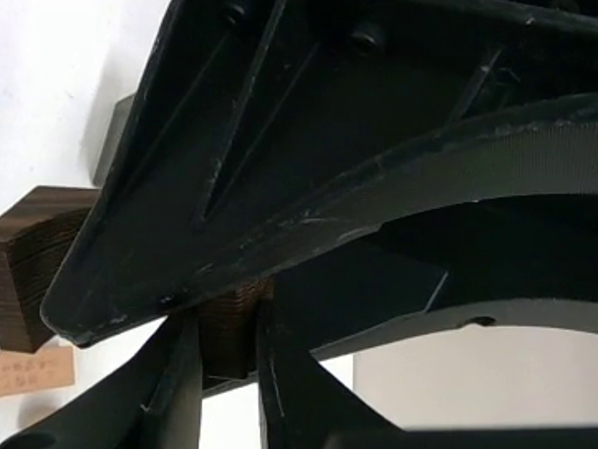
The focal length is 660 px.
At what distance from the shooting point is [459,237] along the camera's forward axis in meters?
0.158

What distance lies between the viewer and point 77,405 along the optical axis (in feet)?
0.287

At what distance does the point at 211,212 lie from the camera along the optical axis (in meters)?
0.120

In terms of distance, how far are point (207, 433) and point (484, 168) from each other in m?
0.436

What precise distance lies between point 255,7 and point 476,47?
4.5 cm

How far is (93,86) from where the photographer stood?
1.521ft

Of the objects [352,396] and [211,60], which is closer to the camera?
[352,396]

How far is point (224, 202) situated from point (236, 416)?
43.5 centimetres

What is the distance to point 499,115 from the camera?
98 mm

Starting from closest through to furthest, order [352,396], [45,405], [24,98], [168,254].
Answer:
[352,396] < [168,254] < [45,405] < [24,98]

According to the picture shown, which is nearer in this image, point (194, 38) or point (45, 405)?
point (194, 38)

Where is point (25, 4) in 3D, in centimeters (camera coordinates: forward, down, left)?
(42.8, -14.8, 18.3)

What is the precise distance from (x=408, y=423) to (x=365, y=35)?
55.6 centimetres

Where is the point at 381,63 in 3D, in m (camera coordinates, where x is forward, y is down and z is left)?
(0.119, -0.029, -0.015)

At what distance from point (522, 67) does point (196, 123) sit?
0.062 m

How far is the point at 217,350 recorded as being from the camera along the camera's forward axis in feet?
0.465

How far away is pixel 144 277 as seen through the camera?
0.120 meters

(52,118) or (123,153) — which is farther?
(52,118)

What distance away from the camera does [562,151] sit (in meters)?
0.100

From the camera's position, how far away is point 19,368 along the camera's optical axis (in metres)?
0.365

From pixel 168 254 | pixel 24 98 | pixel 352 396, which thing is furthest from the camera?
pixel 24 98

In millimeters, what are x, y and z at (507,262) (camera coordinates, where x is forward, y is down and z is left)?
(152, 9, -47)
